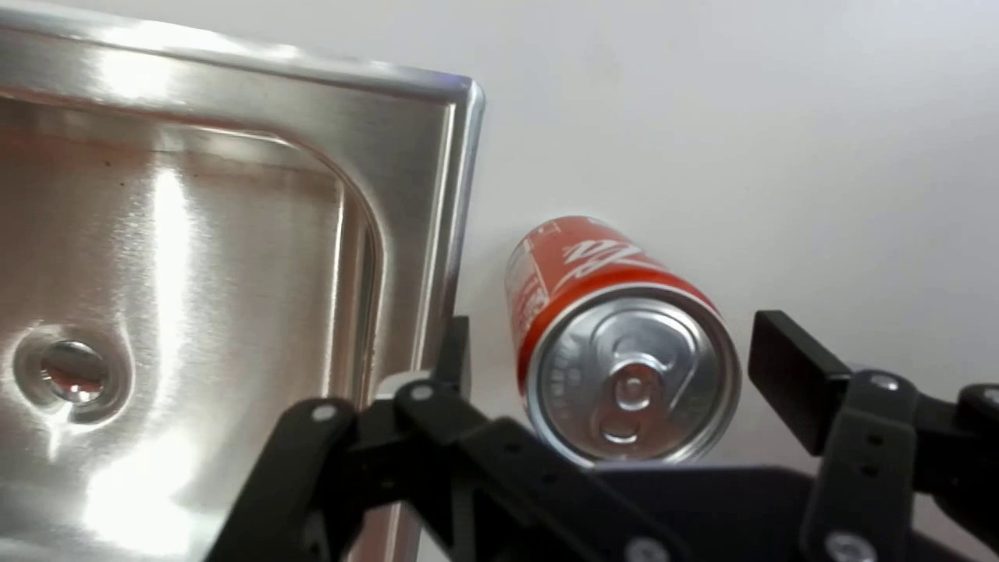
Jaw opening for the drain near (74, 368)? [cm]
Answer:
4.2 cm
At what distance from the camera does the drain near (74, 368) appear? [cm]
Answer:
36.0 cm
